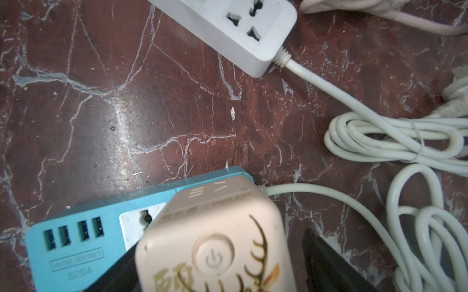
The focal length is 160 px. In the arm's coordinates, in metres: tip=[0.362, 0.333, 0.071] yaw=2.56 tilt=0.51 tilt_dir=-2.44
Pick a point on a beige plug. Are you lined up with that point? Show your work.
Beige plug: at (212, 244)
Going straight down, the gripper lands at: (230, 237)
Offset right in the image ≈ -0.013 m
Offset up in the image ≈ 0.016 m (measured parallel to the ground, though from here the point appears below the landing spot)
Image right, in the arm's axes = (cos(yaw), sin(yaw)) = (cos(2.56), sin(2.56)) = (-0.836, 0.549)
Image up, in the arm's axes = (-sin(yaw), cos(yaw)) = (-0.549, -0.836)
Move = offset right × image right + offset up × image up = -0.013 × (-0.836, 0.549) + 0.016 × (-0.549, -0.836) = (0.002, -0.021) m
Target = tip + move = (0.362, 0.333) + (0.002, -0.021) = (0.364, 0.312) m
Distance to move = √(0.002² + (-0.021)²) = 0.021 m
Lined up (within 0.02 m)? 0.021 ≥ 0.02, so no
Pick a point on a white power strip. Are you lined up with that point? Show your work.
White power strip: at (246, 28)
Going straight down, the gripper lands at: (230, 237)
Offset right in the image ≈ 0.014 m
Offset up in the image ≈ 0.132 m
Image right, in the arm's axes = (cos(yaw), sin(yaw)) = (cos(2.56), sin(2.56)) = (-0.836, 0.549)
Image up, in the arm's axes = (-sin(yaw), cos(yaw)) = (-0.549, -0.836)
Move = offset right × image right + offset up × image up = 0.014 × (-0.836, 0.549) + 0.132 × (-0.549, -0.836) = (-0.084, -0.103) m
Target = tip + move = (0.362, 0.333) + (-0.084, -0.103) = (0.278, 0.230) m
Distance to move = √((-0.084)² + (-0.103)²) = 0.133 m
Lined up (within 0.02 m)? 0.133 ≥ 0.02, so no
